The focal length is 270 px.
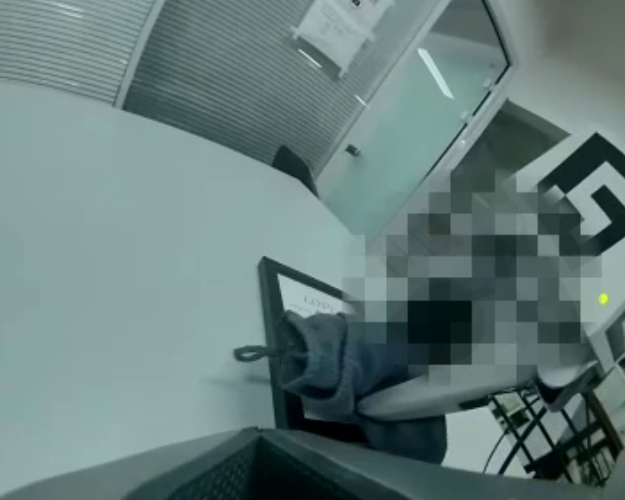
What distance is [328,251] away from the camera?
494 mm

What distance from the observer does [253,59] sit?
1.050m

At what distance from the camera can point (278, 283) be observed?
28.3 centimetres

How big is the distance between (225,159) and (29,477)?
661 millimetres

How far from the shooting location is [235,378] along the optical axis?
157 millimetres

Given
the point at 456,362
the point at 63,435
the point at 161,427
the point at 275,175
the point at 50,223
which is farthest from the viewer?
the point at 275,175

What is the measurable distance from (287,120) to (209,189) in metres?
1.069

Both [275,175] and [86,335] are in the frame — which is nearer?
[86,335]

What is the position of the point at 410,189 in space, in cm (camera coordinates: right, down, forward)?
(83.7, -52.5, 234.7)

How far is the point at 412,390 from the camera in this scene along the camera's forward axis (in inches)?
5.24

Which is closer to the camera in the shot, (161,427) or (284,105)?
(161,427)

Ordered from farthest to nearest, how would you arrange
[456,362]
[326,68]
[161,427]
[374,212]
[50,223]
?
1. [374,212]
2. [326,68]
3. [50,223]
4. [456,362]
5. [161,427]

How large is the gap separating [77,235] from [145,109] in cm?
107.6

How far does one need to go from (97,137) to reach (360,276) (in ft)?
1.643

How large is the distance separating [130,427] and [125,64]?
123.2 cm

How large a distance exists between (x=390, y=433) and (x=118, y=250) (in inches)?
9.49

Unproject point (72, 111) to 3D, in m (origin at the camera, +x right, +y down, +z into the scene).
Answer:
(-0.433, -0.295, 0.377)

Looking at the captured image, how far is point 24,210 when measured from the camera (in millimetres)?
147

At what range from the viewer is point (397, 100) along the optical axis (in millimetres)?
1860

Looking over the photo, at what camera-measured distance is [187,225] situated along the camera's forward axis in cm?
27.9

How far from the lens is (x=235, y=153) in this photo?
0.735 meters

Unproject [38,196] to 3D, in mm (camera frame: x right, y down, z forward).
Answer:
(-238, -62, 168)

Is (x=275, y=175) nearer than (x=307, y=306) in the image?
No
